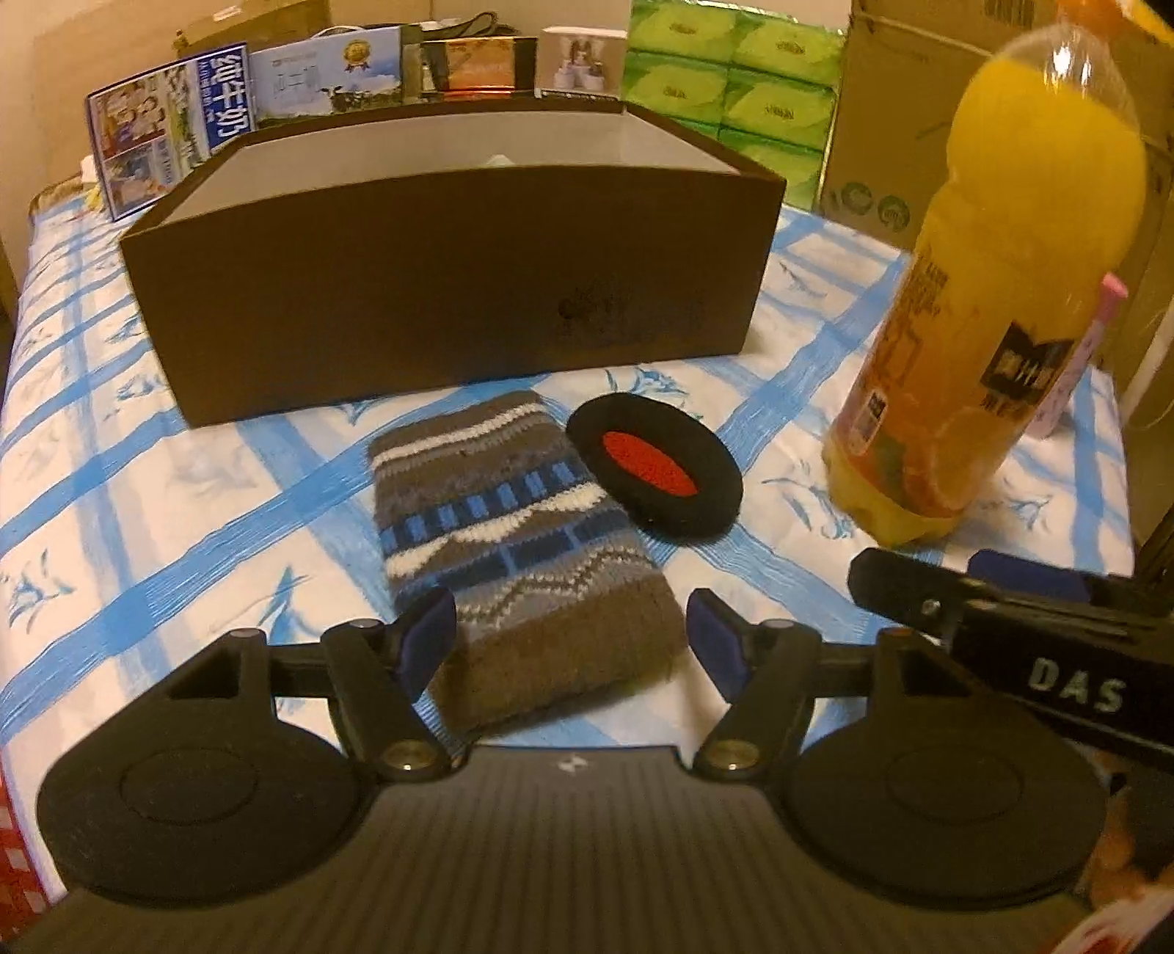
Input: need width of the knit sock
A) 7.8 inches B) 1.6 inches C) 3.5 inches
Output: C
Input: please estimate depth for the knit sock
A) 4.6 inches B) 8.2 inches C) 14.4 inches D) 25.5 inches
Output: B
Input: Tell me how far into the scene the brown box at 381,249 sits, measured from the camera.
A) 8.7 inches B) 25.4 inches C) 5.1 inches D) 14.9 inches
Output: A
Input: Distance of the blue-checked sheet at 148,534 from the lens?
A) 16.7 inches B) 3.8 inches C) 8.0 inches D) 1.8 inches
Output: C
